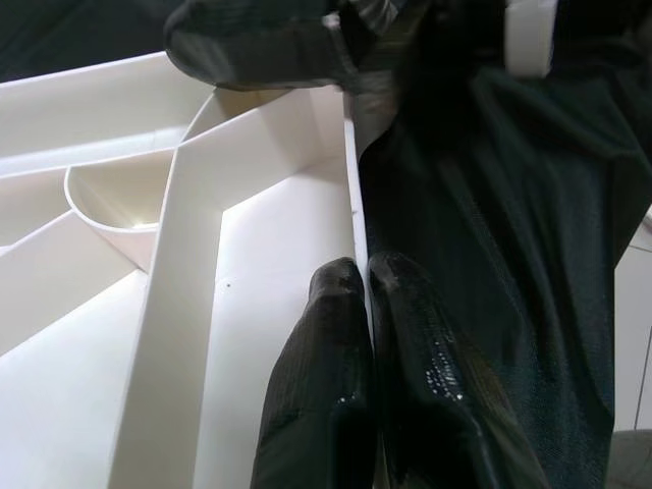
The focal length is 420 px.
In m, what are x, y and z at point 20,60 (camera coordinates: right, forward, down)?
(-0.172, 0.230, -0.102)

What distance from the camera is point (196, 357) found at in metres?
0.126

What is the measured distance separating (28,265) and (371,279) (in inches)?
4.88

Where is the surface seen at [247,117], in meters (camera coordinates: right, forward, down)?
(-0.029, 0.145, -0.044)

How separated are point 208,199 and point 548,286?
120 millimetres

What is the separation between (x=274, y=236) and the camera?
153mm

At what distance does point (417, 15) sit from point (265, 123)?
0.065 meters

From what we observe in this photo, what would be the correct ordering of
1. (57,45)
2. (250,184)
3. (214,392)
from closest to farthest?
(214,392)
(250,184)
(57,45)

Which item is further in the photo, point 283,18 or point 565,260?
point 565,260

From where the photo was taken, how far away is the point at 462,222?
144 millimetres

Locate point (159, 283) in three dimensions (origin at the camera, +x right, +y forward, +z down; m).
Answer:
(-0.049, 0.119, 0.012)

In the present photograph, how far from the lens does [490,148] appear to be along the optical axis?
0.514ft

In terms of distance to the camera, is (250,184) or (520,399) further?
(250,184)

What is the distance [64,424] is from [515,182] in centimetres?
17.1

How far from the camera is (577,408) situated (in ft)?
0.363

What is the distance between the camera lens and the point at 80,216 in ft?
0.459

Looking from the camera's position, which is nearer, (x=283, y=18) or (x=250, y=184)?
(x=283, y=18)

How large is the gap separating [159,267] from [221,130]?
0.054 m

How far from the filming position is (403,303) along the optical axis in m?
0.069

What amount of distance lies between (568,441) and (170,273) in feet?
0.394

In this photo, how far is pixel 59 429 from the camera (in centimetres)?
12.9

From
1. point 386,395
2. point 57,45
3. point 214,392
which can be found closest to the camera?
point 386,395

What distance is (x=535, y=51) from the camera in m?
0.108
